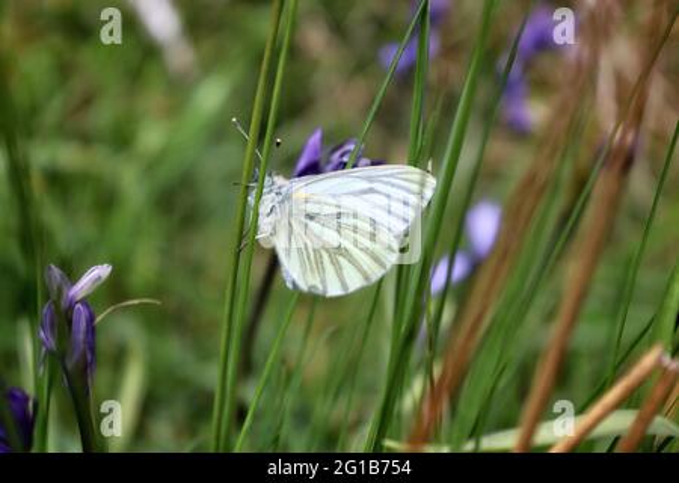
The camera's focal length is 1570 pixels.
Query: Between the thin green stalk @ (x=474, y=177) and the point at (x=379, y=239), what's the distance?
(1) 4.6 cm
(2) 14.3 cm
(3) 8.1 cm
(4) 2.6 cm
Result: (4) 2.6 cm
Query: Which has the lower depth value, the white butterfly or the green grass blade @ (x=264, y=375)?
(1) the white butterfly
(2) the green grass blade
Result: (2) the green grass blade
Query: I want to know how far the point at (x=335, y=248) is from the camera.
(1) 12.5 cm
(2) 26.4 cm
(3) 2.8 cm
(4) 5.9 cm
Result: (2) 26.4 cm
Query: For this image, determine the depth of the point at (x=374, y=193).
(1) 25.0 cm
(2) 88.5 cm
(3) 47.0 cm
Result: (1) 25.0 cm
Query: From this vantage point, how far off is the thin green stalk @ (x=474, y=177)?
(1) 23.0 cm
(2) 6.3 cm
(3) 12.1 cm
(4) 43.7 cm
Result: (1) 23.0 cm
